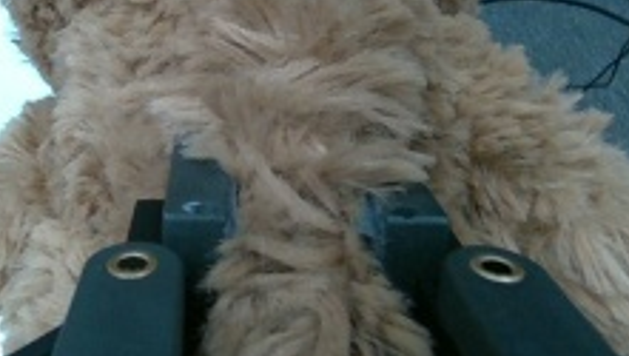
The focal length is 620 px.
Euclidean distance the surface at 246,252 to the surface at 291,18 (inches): 1.5
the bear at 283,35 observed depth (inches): 3.8
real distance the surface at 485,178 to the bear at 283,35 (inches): 1.7
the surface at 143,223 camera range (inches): 3.4
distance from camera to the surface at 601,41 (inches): 59.6
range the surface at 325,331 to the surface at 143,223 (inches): 1.1
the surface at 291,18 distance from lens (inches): 3.9
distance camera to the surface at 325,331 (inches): 3.1
